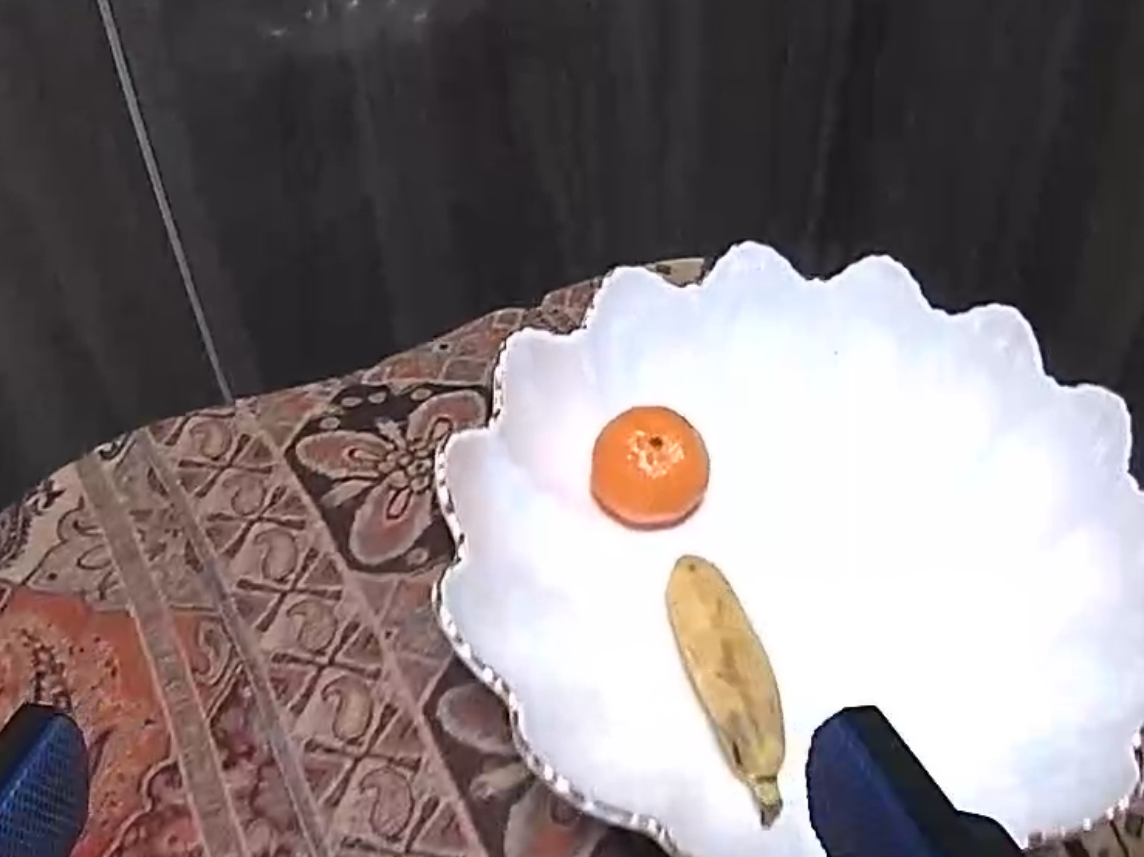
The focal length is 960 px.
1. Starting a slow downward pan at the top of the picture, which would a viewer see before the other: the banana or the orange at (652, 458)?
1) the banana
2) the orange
2)
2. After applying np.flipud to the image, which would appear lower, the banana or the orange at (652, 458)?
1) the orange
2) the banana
1)
